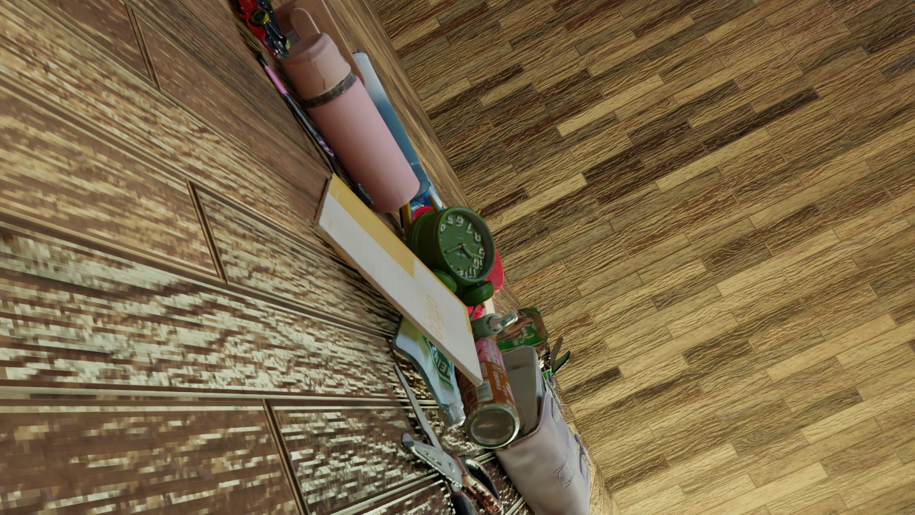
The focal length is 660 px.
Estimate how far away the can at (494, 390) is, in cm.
73.1
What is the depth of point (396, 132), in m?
0.89
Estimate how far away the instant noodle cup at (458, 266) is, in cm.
97.4
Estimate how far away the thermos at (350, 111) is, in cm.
72.2
